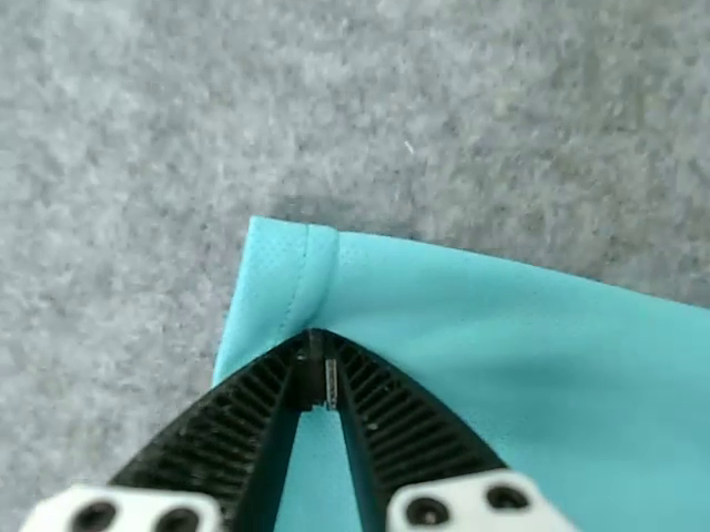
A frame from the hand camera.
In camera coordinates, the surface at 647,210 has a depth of 4.4 in.
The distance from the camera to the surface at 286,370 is 4.3 in.
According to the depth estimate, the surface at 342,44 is 4.1 in from the camera.
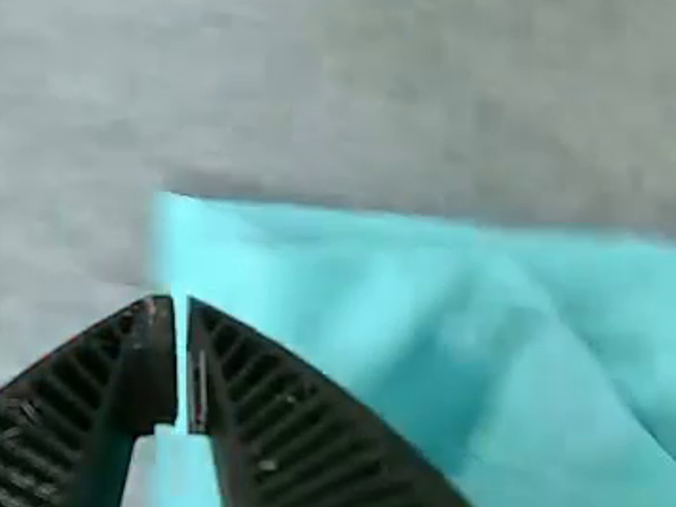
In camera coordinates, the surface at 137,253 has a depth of 8.8 in.
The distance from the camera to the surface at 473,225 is 9.5 in.
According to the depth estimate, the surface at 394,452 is 3.8 in from the camera.
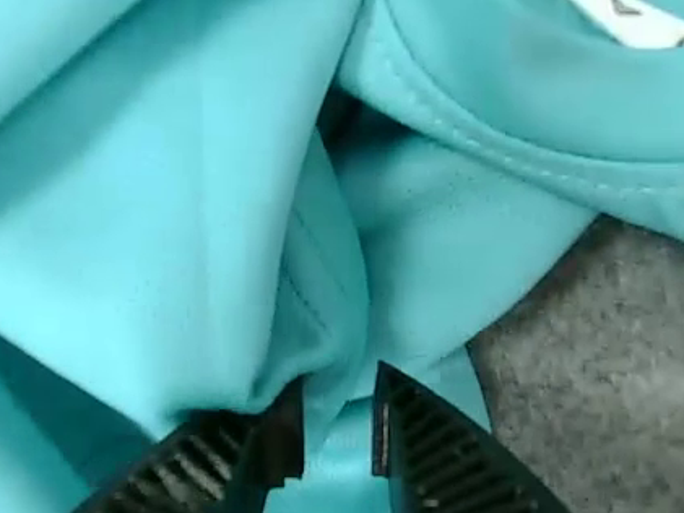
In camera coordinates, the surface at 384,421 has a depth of 4.7 in.
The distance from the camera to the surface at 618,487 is 6.1 in.
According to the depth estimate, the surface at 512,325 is 6.1 in from the camera.
